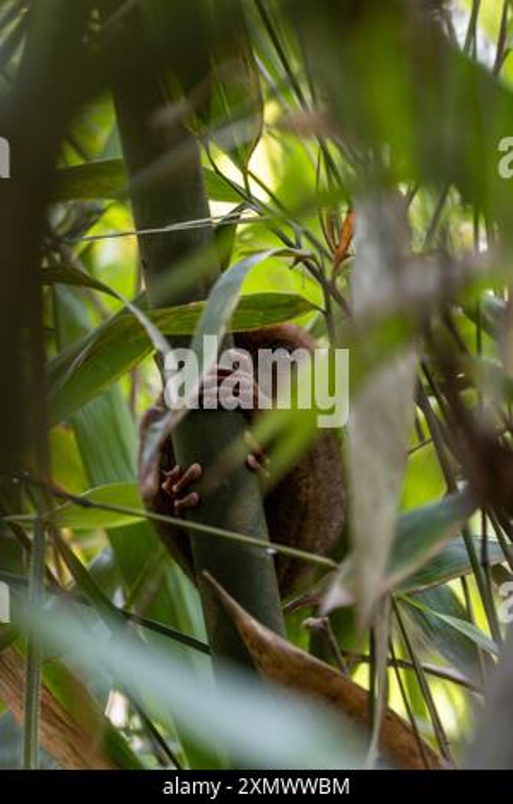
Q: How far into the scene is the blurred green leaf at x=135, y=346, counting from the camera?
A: It's about 0.870 metres away.
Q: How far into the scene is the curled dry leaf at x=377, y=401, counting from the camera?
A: It's about 0.548 metres away.
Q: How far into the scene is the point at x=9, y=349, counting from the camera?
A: It's about 0.503 metres away.
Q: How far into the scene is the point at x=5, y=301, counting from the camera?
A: It's about 0.498 metres away.
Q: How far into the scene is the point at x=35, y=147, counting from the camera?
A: It's about 0.500 metres away.
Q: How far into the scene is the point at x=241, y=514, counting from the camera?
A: It's about 0.814 metres away.
